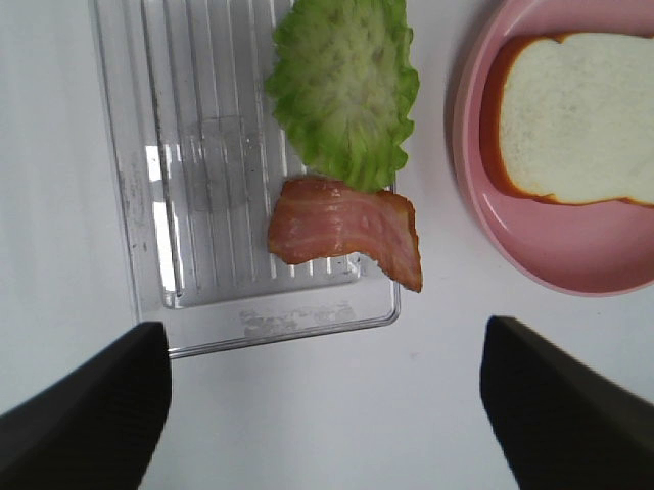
Where should a robot be, left or right of the bread slice at pixel (x=566, y=123), to push it away from the side edge of the picture it's nearest? right
Would a small pan to the left move the bread slice at pixel (x=566, y=123) closer to the edge of the picture? yes
